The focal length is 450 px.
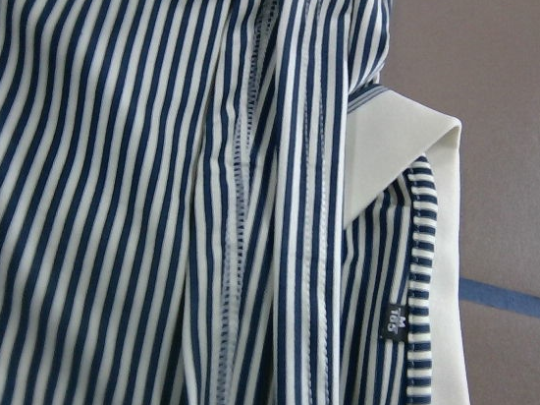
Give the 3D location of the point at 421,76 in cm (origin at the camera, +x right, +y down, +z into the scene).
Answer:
(7.6, -6.3, 22.9)

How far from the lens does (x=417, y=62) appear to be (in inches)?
9.08

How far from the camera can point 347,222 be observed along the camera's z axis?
0.598ft

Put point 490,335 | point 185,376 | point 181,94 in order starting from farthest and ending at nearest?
1. point 490,335
2. point 181,94
3. point 185,376

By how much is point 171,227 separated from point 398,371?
0.334 feet

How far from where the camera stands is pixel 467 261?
0.21 metres

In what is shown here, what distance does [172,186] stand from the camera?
166mm

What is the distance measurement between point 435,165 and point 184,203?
11.1 centimetres

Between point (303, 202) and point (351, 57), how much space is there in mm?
69

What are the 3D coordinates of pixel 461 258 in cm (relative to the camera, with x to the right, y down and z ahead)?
(8.9, 2.6, 21.2)

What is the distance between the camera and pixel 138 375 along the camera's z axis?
0.15 m

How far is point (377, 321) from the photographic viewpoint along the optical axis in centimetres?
17.7

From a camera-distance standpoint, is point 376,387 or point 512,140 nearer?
point 376,387

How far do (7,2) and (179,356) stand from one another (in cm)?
13.9

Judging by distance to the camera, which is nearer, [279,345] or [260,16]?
[279,345]

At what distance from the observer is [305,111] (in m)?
0.18

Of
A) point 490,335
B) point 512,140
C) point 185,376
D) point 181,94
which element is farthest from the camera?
point 512,140

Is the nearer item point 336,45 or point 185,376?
point 185,376

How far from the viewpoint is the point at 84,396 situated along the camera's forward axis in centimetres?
14.5

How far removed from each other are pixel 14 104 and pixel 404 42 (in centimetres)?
17.9

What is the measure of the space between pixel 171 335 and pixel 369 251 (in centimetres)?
8.5

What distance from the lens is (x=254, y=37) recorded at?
19.2 centimetres

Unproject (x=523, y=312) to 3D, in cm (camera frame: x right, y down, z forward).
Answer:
(12.1, 5.2, 21.7)
